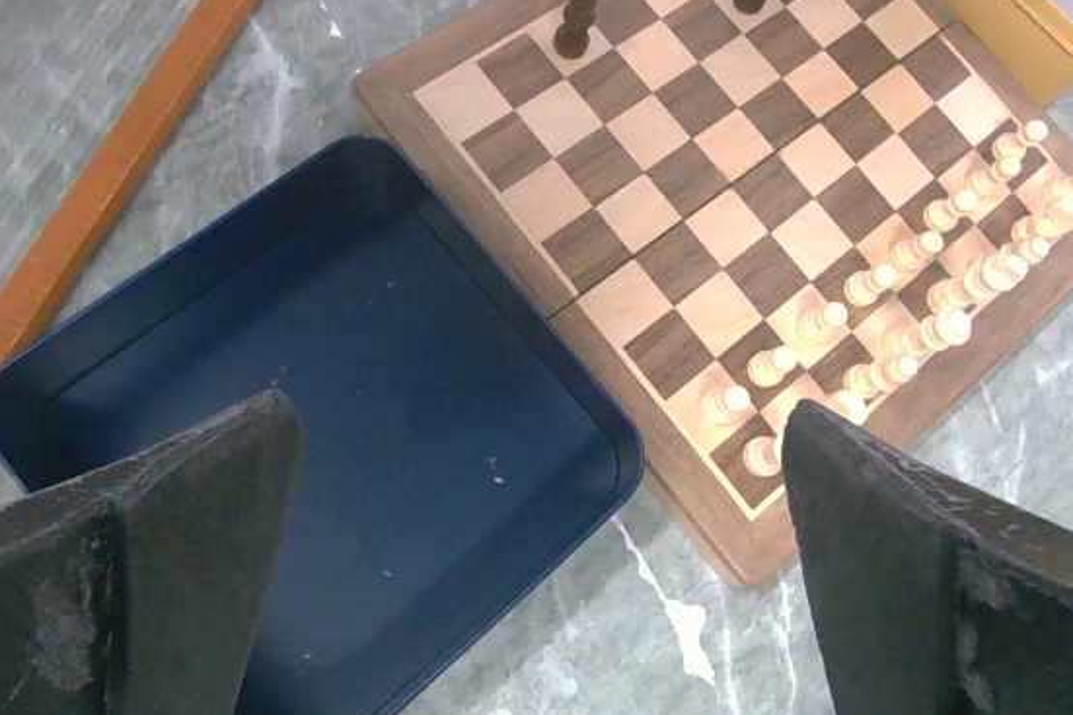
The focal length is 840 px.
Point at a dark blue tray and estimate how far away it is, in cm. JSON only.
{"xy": [335, 299], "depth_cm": 37.8}
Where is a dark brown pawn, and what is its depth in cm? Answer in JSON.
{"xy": [571, 39], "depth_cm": 39.6}
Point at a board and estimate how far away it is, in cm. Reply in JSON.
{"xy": [686, 172], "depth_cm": 39.8}
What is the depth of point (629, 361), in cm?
36.8
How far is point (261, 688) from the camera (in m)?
0.333
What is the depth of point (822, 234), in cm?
40.0
